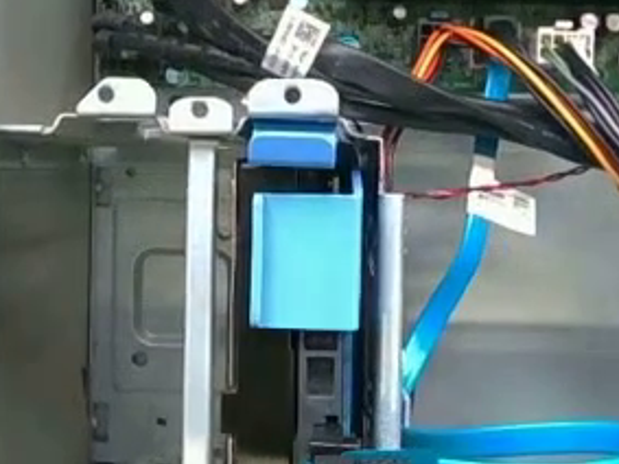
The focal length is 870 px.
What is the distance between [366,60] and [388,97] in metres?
0.013

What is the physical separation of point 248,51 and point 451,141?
6.8cm

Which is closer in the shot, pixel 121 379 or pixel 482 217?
pixel 482 217

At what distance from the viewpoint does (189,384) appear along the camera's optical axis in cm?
17.4

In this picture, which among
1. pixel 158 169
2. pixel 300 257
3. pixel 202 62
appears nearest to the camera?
pixel 300 257

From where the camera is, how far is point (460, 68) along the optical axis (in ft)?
0.912

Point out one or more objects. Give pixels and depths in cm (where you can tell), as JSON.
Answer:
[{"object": "looped blue cable", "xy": [550, 456]}, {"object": "disk", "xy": [307, 263], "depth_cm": 16.8}]

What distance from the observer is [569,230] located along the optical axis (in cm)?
32.4

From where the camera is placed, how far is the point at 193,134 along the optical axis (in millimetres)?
167

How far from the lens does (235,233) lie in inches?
6.81

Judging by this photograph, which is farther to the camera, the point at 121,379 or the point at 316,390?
the point at 121,379

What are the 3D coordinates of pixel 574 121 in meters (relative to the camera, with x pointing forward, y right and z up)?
(0.250, 0.077, 0.032)

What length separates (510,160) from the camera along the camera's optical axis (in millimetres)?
266

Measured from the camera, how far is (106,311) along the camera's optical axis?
0.326m

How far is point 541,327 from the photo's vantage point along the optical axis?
327 mm

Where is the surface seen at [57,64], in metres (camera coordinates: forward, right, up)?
(0.258, -0.076, 0.050)

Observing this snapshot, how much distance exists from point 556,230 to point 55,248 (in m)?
0.179

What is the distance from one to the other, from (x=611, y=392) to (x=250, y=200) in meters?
0.211
